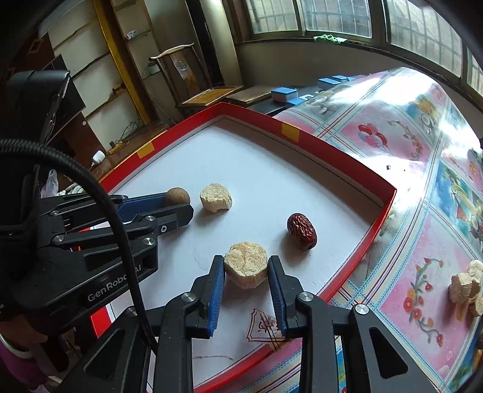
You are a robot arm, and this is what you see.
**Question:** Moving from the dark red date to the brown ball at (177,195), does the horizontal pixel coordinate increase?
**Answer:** no

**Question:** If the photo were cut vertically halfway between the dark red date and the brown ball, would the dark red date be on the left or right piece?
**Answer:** right

